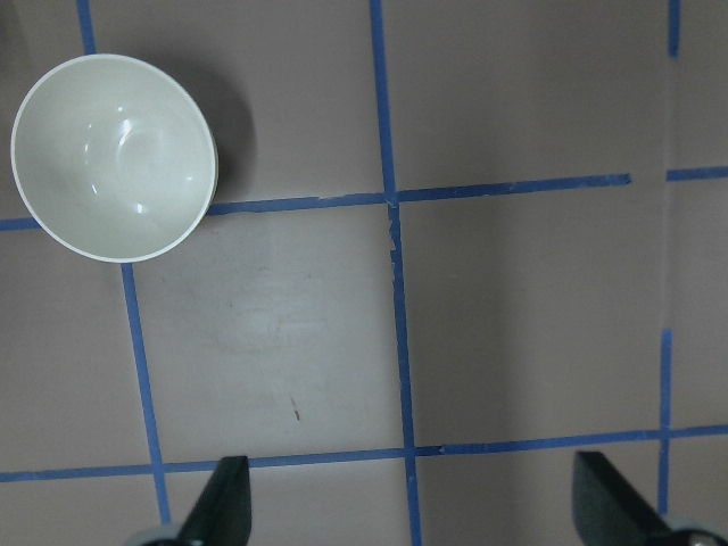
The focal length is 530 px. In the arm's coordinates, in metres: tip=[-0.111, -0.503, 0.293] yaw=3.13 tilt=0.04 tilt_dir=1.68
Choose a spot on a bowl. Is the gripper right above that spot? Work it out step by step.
Bowl: at (115, 156)
Spot straight below the gripper: (381, 285)
Error right in the picture ≈ -0.223 m
Error up in the picture ≈ 0.117 m
Picture right, in the arm's axes = (cos(yaw), sin(yaw)) = (cos(3.13), sin(3.13)) = (-1.000, 0.012)
Picture up, in the arm's axes = (-sin(yaw), cos(yaw)) = (-0.012, -1.000)
Move = error right × picture right + error up × picture up = -0.223 × (-1.000, 0.012) + 0.117 × (-0.012, -1.000) = (0.222, -0.120) m
Target = tip + move = (-0.111, -0.503) + (0.222, -0.120) = (0.111, -0.623) m
Length of the move = √(0.222² + (-0.120)²) = 0.252 m
Lined up (within 0.02 m)? 0.252 ≥ 0.02, so no
